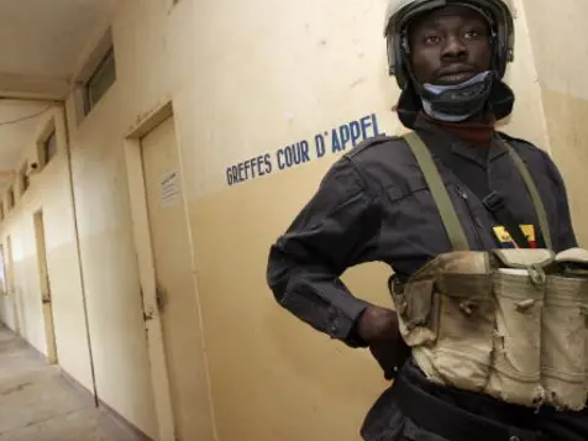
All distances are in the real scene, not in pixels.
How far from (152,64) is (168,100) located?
0.28 m

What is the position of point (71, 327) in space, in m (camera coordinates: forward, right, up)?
(4.72, -2.28, -1.10)

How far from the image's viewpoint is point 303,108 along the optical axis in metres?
1.56

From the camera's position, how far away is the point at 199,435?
265 centimetres

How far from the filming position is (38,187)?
17.3 ft

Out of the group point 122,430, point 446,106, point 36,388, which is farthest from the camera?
point 36,388

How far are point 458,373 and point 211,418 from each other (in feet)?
6.03

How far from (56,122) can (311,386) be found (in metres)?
3.57

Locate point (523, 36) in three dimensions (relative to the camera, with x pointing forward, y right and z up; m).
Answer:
(1.11, 0.53, 0.43)

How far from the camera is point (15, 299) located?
870 cm

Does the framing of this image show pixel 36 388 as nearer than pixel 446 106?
No

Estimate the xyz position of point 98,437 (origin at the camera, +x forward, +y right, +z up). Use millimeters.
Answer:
(3358, -1411, -1564)

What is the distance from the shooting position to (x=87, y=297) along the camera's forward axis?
4000 mm

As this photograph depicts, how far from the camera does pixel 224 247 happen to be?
2.02m

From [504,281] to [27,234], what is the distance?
7155mm

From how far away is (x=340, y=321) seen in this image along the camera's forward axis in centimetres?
91

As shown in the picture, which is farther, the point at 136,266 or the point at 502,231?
the point at 136,266

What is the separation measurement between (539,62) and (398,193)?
0.54 metres

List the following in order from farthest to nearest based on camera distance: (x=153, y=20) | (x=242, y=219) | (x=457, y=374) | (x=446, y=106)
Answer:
(x=153, y=20)
(x=242, y=219)
(x=446, y=106)
(x=457, y=374)

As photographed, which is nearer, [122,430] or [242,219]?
[242,219]

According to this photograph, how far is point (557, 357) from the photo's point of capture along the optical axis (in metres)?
0.76

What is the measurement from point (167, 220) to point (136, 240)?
0.31m

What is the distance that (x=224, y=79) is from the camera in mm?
1908
